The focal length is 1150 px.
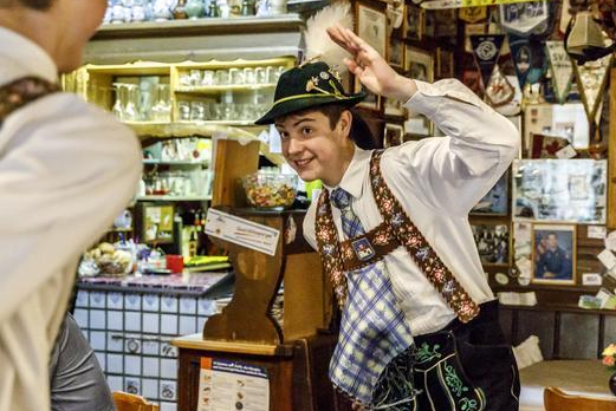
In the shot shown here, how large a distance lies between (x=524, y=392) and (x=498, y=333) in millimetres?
1407

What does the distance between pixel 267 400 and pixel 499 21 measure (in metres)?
2.60

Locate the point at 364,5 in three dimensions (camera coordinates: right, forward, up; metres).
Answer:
(0.26, 5.25, 0.92)

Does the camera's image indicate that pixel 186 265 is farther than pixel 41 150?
Yes

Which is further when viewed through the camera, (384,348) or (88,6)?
(384,348)

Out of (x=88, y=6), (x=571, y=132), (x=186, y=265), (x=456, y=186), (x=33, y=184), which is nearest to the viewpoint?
(x=33, y=184)

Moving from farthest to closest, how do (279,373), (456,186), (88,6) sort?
(279,373) > (456,186) > (88,6)

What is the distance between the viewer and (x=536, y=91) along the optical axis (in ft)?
20.0

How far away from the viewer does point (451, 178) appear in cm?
331

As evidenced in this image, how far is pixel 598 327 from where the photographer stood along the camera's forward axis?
5887mm

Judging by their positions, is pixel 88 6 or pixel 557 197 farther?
pixel 557 197

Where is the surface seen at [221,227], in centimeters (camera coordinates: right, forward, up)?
(-36, 481, -9)

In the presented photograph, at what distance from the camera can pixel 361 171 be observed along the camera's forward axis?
3.47 meters

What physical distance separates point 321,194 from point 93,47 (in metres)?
6.59

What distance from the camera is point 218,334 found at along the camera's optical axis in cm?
488

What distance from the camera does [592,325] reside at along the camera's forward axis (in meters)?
5.89

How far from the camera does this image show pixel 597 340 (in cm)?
588

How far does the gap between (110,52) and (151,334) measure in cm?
350

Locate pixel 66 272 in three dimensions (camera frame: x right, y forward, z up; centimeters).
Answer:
(-31, 146, -9)

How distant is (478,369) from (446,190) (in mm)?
532

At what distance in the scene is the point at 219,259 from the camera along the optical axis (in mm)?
8638

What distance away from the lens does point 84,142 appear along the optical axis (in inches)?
51.4

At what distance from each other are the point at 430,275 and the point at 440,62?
2931 mm
